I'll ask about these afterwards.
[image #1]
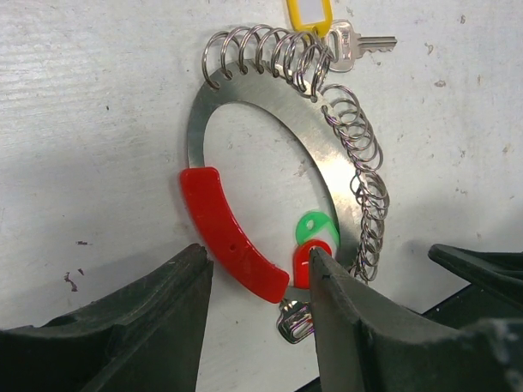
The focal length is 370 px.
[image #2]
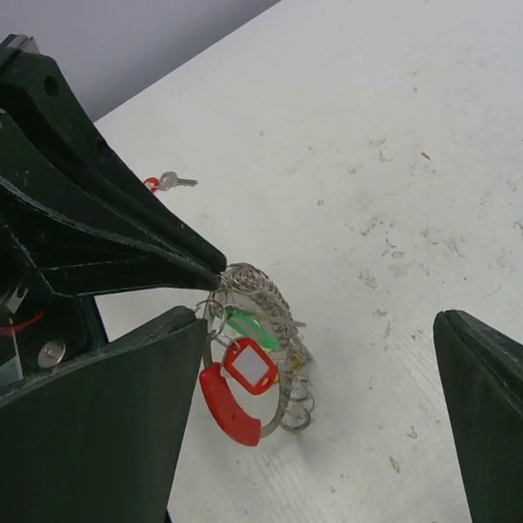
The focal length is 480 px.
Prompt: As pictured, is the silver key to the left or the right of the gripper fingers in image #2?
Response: left

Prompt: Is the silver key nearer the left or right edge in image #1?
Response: right

